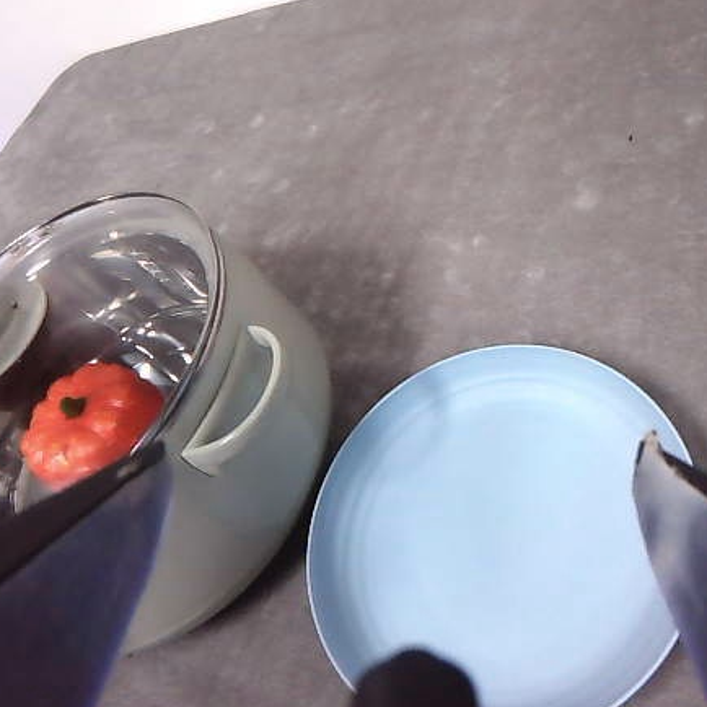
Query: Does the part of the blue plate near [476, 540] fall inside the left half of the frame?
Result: no
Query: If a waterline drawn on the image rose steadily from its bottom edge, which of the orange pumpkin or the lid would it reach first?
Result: the orange pumpkin
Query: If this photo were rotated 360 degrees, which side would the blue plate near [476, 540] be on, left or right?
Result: right
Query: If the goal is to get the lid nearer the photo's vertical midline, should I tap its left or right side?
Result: left
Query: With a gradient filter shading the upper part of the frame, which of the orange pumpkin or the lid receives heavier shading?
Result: the lid
